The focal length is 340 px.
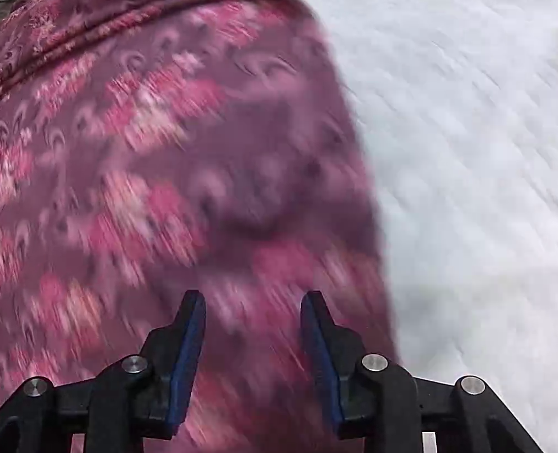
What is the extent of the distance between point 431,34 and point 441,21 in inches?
0.56

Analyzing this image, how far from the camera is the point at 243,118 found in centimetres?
16.6

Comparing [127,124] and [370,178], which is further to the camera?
[127,124]

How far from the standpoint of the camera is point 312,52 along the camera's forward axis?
6.64 inches

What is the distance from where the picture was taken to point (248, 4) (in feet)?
0.618

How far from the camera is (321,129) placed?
0.503 feet

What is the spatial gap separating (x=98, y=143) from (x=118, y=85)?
1.78 inches

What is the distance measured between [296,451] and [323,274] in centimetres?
7.8

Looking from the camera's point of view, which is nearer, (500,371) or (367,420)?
(367,420)

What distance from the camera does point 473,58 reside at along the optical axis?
0.480 ft

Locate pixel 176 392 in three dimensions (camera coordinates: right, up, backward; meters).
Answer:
(-0.024, -0.041, -0.073)

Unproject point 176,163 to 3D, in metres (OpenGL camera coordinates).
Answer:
(-0.054, 0.033, -0.171)

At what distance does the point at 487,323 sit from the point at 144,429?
13.9cm

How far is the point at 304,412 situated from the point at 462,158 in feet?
0.432

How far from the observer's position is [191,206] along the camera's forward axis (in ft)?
0.537

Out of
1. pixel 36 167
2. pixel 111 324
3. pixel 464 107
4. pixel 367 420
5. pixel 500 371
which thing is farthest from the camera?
pixel 36 167

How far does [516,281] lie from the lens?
0.411 ft

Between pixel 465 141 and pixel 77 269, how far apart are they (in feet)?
0.734

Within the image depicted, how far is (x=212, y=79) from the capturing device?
0.587 ft

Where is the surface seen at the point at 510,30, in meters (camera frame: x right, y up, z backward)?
(0.143, 0.113, -0.142)

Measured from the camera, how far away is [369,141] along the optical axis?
0.155m

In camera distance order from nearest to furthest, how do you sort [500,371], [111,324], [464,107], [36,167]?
[500,371] → [464,107] → [111,324] → [36,167]

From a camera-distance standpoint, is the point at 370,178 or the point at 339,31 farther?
the point at 339,31
